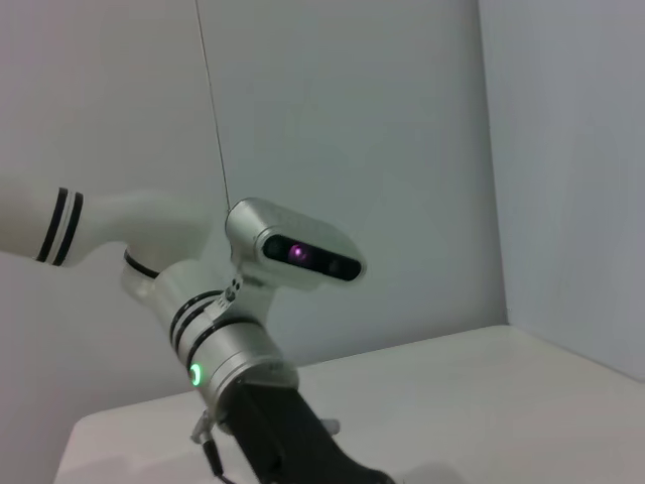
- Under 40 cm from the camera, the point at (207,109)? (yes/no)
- No.
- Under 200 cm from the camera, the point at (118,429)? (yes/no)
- Yes.
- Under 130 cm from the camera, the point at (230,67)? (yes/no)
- Yes.
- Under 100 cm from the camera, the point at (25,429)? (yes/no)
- Yes.
